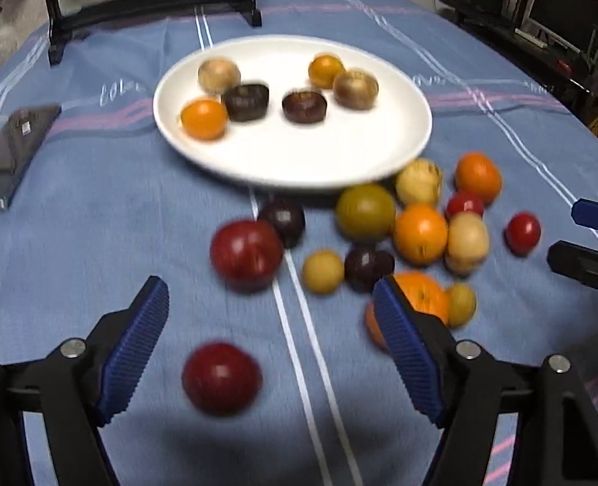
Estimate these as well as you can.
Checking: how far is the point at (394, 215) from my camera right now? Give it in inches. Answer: About 8.6 inches from the camera.
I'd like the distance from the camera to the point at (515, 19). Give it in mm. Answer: Its depth is about 1159 millimetres.
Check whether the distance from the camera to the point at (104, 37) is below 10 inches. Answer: No
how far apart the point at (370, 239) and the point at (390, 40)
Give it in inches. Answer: About 15.5 inches, straight-line.
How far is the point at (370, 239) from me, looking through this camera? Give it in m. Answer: Close to 0.222 metres.
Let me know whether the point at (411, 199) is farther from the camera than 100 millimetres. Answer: Yes
